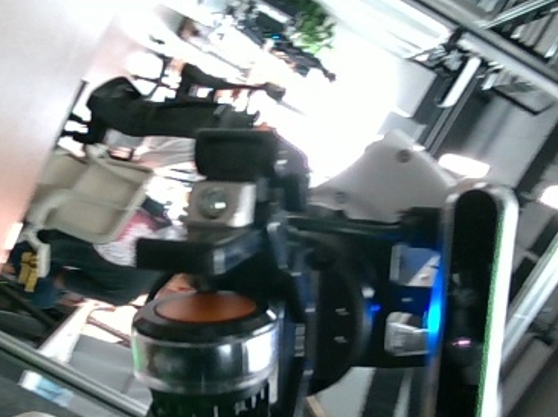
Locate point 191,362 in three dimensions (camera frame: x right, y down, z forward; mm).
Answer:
(-20, 35, 131)

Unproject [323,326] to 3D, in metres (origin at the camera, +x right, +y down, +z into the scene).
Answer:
(0.017, 0.044, 0.219)

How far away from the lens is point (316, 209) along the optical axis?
0.919 ft

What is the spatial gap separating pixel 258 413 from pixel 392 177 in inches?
6.38

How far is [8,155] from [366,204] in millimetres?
1086

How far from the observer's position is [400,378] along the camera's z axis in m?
0.302

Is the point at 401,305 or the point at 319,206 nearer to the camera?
the point at 401,305

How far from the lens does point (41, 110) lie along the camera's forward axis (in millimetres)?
1243

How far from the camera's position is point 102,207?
7.213ft

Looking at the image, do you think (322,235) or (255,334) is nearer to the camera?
(255,334)

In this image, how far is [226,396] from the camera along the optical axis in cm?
13.3

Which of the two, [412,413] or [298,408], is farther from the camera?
[412,413]

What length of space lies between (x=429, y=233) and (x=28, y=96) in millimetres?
1081

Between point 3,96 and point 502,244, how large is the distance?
3.363 feet

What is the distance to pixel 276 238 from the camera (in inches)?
6.08

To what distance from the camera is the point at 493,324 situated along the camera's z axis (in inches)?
8.26

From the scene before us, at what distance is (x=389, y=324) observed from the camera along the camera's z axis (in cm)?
22.7
